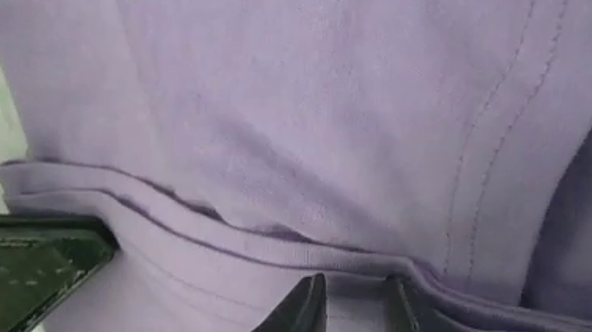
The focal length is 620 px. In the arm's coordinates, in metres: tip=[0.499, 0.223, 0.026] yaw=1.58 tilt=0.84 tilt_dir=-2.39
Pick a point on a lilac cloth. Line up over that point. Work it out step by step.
Lilac cloth: pixel (451, 57)
Going straight down, the gripper lands at: (362, 285)
Offset right in the image ≈ 0.022 m
Offset up in the image ≈ 0.055 m
Image right, in the arm's axes = (cos(yaw), sin(yaw)) = (cos(1.58), sin(1.58)) = (-0.009, 1.000)
Image up, in the arm's axes = (-sin(yaw), cos(yaw)) = (-1.000, -0.009)
Move = offset right * image right + offset up * image up = 0.022 * (-0.009, 1.000) + 0.055 * (-1.000, -0.009) = (-0.055, 0.022) m
Goal = tip + move = (0.499, 0.223) + (-0.055, 0.022) = (0.444, 0.245) m
Length of the move = sqrt((-0.055)^2 + 0.022^2) = 0.059 m
Lined up to begin with (within 0.02 m)? 0.059 >= 0.02, so no
